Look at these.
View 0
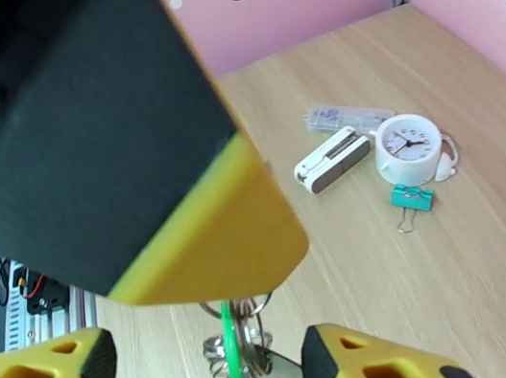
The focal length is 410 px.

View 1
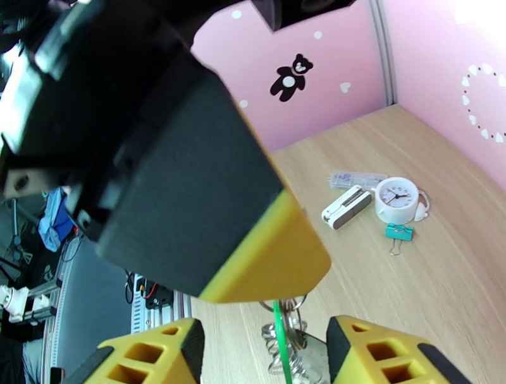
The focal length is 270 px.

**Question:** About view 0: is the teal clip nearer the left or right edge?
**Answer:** right

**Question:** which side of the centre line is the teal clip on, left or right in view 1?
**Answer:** right

